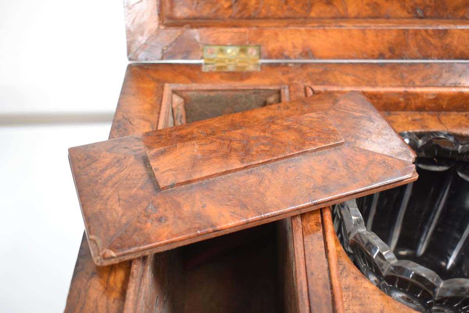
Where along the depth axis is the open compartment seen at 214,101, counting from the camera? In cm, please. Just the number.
37.9
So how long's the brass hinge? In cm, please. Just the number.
3.1
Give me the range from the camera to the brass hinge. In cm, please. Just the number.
38.2
